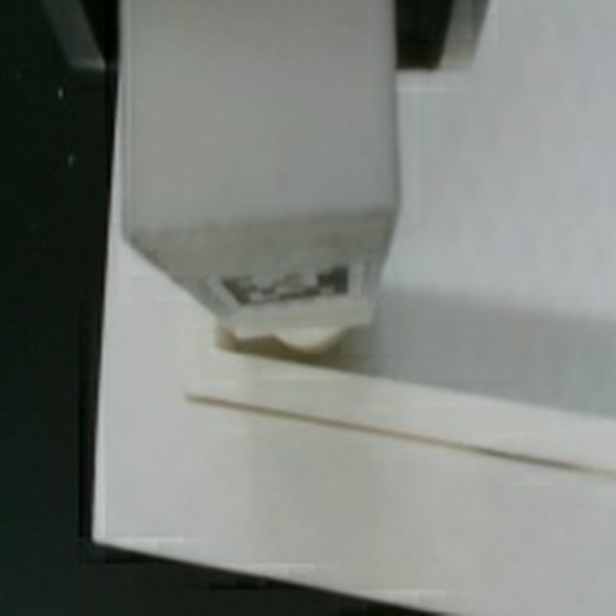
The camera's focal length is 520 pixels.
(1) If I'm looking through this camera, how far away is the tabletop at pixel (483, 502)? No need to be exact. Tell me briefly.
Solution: Estimated at 12 centimeters.
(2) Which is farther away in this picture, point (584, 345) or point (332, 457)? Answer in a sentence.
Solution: Point (584, 345) lies farther out.
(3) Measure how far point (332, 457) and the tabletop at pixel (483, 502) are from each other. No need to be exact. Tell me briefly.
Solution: Straight line: 3 centimeters.
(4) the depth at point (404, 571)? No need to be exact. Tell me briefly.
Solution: Depth: 12 centimeters.
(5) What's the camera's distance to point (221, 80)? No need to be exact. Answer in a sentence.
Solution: It's 6 centimeters away.
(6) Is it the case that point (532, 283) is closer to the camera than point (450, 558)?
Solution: no
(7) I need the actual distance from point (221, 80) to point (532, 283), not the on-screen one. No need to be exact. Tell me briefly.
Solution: approx 11 centimeters
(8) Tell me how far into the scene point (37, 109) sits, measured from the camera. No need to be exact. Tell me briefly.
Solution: Around 16 centimeters.
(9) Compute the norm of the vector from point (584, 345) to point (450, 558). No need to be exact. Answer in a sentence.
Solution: My estimate is 6 centimeters.
